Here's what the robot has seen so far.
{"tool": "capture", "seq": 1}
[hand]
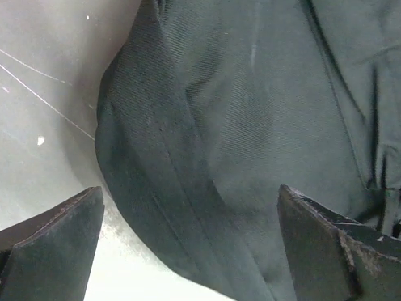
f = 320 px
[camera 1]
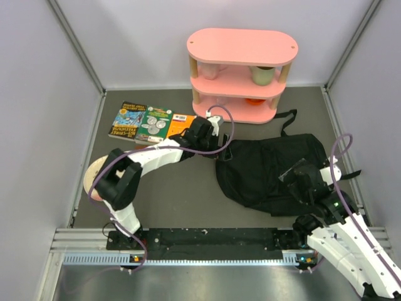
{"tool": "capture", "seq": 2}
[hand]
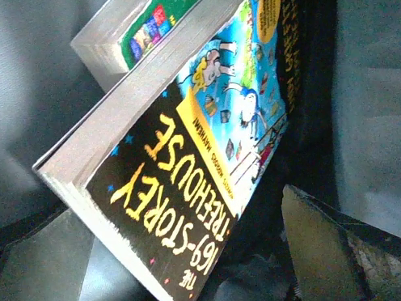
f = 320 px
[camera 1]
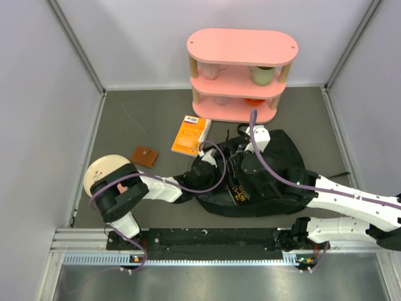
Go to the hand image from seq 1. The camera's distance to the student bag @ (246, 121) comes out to 0.212 m.
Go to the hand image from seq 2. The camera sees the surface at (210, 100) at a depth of 0.134 m.
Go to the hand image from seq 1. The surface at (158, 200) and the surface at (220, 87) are 0.076 m apart.
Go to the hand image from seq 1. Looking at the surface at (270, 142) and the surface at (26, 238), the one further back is the surface at (270, 142).
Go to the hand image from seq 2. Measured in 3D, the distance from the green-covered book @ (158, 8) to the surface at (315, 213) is 0.098 m.
